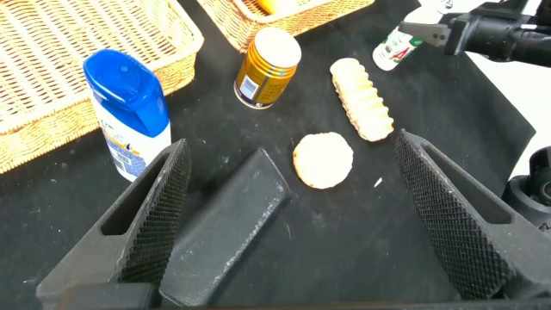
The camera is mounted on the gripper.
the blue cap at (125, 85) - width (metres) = 0.036
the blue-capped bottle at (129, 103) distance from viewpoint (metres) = 0.166
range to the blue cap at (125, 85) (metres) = 0.167
